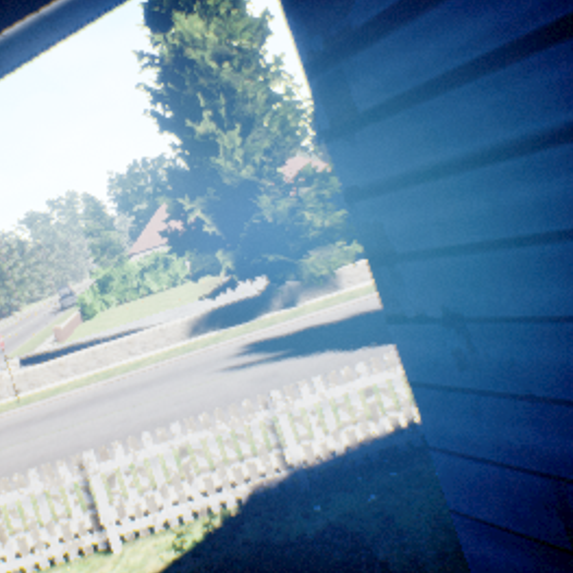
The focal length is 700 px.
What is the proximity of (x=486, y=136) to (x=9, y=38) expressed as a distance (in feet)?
5.53

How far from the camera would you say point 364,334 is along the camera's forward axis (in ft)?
57.4

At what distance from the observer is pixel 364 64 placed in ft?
7.35

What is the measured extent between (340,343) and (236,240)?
31.8ft

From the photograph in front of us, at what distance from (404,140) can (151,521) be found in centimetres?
795

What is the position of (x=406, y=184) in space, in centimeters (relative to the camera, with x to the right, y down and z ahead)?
(36, -33, 229)

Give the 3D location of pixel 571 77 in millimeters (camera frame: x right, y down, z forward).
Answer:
(639, -490, 1716)

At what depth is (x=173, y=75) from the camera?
81.4 feet

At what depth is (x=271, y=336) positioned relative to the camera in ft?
68.4

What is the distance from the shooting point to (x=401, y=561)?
7.25 meters

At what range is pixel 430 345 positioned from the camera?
2.47 m

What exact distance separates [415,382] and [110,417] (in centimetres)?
1484

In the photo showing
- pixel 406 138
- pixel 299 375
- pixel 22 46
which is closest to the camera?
pixel 406 138

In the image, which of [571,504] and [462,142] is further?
[571,504]

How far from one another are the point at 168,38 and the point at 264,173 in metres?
5.74

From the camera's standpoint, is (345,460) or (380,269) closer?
(380,269)

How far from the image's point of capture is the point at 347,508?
861 centimetres

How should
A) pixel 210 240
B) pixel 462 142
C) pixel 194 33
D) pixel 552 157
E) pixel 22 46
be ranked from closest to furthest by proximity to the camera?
pixel 552 157 → pixel 462 142 → pixel 22 46 → pixel 194 33 → pixel 210 240

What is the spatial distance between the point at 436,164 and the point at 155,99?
2381cm

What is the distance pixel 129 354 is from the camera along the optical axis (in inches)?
945

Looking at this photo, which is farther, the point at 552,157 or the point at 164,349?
the point at 164,349

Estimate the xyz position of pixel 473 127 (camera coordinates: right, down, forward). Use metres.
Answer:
(0.49, -0.44, 1.99)

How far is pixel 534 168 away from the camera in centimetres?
189
